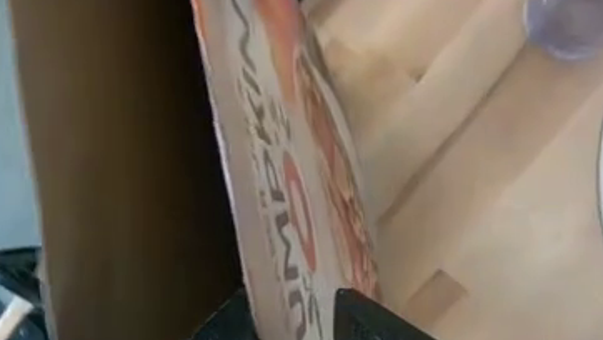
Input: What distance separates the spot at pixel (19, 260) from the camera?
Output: 396 mm
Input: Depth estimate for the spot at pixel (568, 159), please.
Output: 357 mm
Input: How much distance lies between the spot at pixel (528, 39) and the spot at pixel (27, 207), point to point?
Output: 1276 mm
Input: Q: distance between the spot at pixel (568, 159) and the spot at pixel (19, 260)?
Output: 396 mm
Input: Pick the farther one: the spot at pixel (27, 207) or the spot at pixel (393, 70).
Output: the spot at pixel (27, 207)
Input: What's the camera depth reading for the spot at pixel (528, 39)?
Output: 364 mm
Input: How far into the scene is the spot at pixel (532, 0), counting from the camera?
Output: 362 mm
